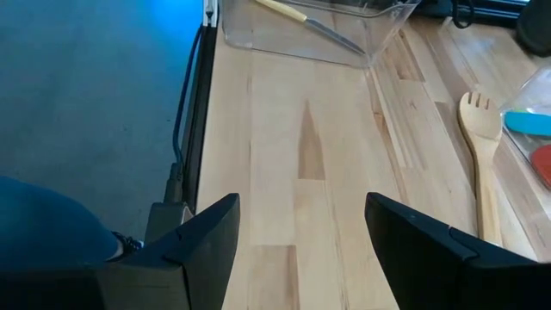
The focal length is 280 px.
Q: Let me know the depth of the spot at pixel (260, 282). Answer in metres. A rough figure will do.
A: In this image, the depth of the spot at pixel (260, 282) is roughly 0.24 metres.
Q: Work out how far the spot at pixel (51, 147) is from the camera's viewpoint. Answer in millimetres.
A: The distance from the camera to the spot at pixel (51, 147) is 1116 millimetres.
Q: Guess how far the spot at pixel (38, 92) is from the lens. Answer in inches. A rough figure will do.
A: The spot at pixel (38, 92) lies at roughly 49 inches from the camera.
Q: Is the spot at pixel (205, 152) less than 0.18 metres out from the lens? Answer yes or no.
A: No.
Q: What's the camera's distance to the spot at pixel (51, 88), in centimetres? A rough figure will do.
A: Along the camera's viewing axis, the spot at pixel (51, 88) is 126 centimetres out.
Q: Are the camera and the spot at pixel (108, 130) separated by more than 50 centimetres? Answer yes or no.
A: Yes.
